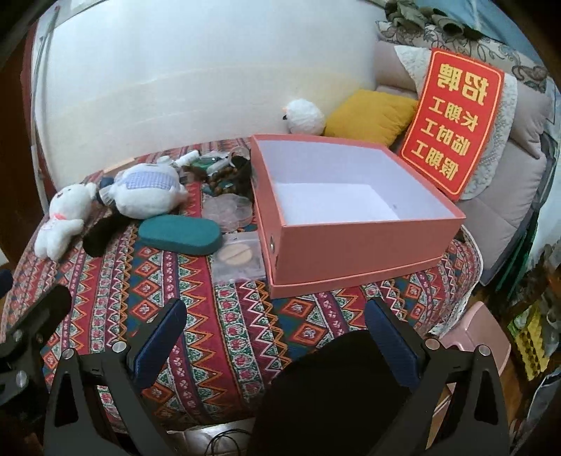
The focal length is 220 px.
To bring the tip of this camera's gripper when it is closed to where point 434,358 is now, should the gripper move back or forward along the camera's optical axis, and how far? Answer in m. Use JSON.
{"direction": "back", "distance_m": 0.076}

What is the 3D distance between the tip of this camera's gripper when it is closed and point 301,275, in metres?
0.125

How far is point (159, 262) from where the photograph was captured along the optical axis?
1.015 feet

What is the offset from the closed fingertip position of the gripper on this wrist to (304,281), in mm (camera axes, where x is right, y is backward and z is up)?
(35, -132, -17)

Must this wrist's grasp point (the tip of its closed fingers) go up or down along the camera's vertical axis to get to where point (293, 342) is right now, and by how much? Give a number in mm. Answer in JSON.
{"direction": "down", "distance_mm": 87}

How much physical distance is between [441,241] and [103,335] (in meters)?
0.541

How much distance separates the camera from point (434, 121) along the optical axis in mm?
520

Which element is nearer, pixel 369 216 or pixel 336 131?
pixel 369 216

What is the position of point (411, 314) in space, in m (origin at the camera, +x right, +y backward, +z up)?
(0.224, -0.288, -0.125)

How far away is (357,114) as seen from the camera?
0.794 m

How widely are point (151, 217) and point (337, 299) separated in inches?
13.70

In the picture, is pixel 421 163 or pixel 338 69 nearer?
pixel 421 163

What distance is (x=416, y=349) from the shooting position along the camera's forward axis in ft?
0.203

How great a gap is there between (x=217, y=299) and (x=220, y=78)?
0.879m

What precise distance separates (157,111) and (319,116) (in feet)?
2.362

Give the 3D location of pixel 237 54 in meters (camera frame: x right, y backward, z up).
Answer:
(-0.157, -0.649, 0.771)

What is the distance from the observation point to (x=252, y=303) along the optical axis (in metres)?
0.269

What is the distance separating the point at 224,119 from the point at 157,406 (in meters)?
0.980

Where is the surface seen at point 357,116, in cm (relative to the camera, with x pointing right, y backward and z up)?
(36.2, -79.1, 53.6)

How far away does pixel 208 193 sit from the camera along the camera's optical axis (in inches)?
17.35

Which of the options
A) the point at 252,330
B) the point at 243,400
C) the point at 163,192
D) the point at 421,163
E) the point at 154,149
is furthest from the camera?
the point at 154,149

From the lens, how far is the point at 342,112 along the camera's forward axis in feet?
2.811

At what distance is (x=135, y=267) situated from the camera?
29.9 cm

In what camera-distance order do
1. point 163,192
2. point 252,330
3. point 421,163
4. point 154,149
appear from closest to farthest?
1. point 252,330
2. point 163,192
3. point 421,163
4. point 154,149

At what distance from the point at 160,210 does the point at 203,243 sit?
0.131m

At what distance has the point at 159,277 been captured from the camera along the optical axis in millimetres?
288

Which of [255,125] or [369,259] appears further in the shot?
[255,125]
